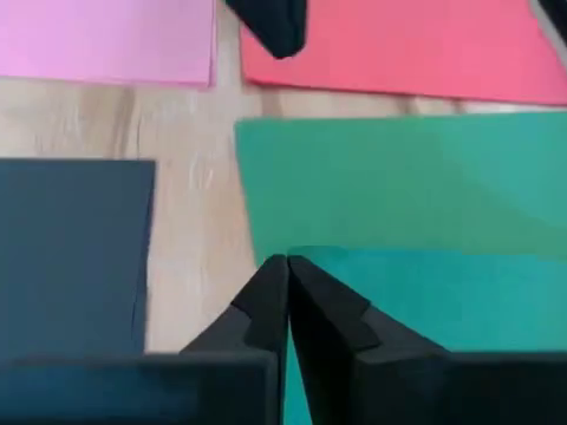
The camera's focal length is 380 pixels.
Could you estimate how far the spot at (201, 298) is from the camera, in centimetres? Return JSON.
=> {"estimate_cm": 21.3}
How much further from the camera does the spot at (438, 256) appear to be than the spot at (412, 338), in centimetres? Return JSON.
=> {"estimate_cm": 19.3}
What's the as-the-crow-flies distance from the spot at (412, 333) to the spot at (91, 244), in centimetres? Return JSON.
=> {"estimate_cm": 19.7}
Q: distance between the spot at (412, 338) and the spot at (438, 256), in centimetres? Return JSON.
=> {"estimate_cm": 20.9}
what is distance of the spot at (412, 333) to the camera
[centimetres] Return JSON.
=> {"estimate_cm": 6.7}
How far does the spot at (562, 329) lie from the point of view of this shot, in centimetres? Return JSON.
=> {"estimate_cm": 25.2}
